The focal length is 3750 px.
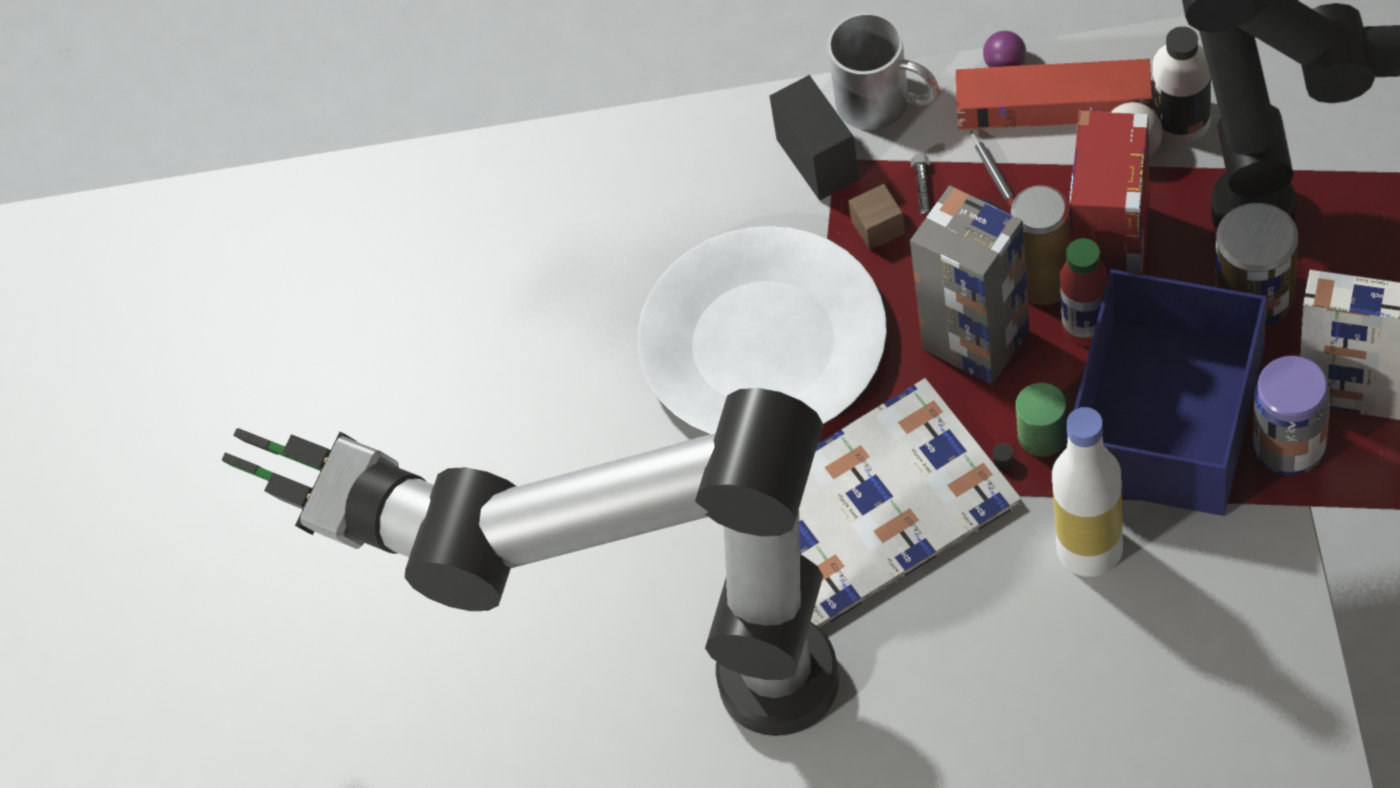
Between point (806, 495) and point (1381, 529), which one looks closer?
point (806, 495)

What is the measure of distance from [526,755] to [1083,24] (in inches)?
65.49

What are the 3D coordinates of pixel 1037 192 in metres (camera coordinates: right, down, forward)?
(0.310, -0.185, 3.443)

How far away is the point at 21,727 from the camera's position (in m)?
3.434

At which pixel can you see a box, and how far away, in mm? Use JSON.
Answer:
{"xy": [1048, 92], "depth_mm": 3614}

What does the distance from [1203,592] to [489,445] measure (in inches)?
26.85

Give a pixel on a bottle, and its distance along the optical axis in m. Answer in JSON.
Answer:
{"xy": [1087, 499], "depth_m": 3.269}

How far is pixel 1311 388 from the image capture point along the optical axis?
3.333 metres

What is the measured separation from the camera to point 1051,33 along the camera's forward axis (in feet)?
15.369

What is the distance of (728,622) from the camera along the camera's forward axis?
126.38 inches

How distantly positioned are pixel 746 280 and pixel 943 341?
0.213 meters

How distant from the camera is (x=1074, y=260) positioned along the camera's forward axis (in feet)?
11.176

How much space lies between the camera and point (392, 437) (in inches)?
139.58

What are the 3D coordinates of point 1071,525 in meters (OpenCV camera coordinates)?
(0.328, 0.116, 3.316)

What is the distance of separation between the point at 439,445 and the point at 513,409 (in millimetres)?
78

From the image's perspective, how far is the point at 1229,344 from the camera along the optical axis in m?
3.492

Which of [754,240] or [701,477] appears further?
[754,240]

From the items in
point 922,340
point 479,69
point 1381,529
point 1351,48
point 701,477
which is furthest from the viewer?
point 479,69

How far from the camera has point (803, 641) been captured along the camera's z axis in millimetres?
3230
